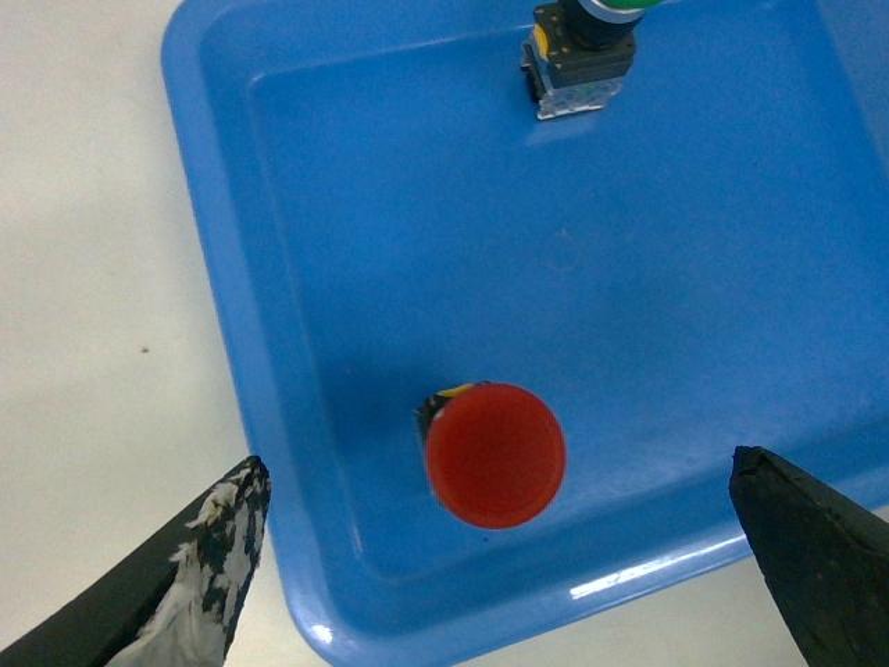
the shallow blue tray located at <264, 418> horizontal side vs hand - Left
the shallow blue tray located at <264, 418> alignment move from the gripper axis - Left by 7 cm, down by 4 cm
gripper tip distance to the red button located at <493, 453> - 5 cm
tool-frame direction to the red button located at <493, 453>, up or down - Down
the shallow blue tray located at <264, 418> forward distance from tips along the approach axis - 8 cm
